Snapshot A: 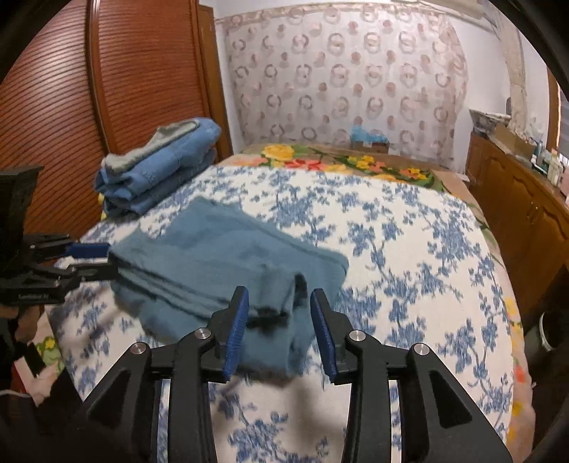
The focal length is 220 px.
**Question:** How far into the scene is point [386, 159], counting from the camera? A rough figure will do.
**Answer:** 46 inches or so.

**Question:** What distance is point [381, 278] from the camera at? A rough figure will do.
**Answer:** 8 inches from the camera.

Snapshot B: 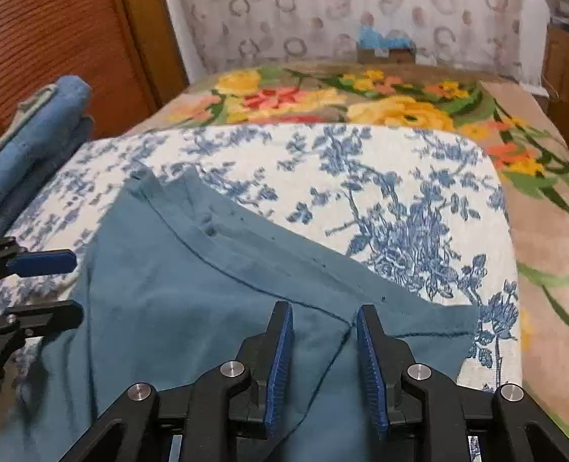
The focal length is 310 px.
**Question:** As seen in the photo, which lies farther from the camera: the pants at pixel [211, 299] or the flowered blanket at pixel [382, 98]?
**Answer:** The flowered blanket, I'd say.

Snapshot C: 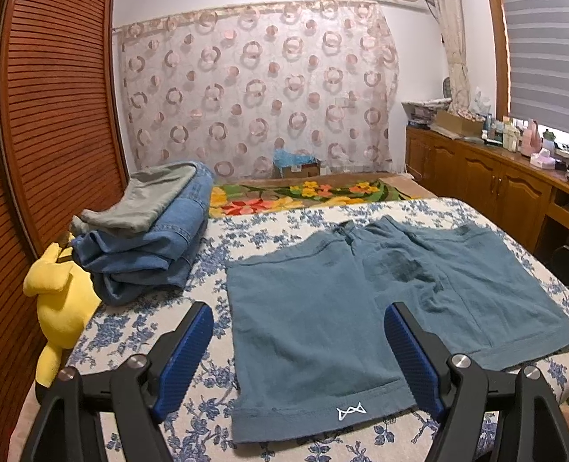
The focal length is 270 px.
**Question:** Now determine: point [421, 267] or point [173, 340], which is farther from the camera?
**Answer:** Point [421, 267] sits farther back.

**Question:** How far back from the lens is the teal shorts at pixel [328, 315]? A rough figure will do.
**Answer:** Roughly 11 inches.

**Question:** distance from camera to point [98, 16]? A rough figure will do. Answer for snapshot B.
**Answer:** Maybe 33 inches.

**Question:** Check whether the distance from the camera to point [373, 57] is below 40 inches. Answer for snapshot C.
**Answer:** no

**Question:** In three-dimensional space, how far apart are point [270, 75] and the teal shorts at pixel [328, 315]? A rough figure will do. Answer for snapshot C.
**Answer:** Estimated: 81 inches.

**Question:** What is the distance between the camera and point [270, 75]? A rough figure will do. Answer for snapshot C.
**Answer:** The camera is 74 inches from point [270, 75].

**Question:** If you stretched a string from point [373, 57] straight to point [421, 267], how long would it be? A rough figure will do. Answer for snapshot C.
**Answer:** I'd say 86 inches.

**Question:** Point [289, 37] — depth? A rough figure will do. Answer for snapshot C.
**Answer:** The camera is 68 inches from point [289, 37].

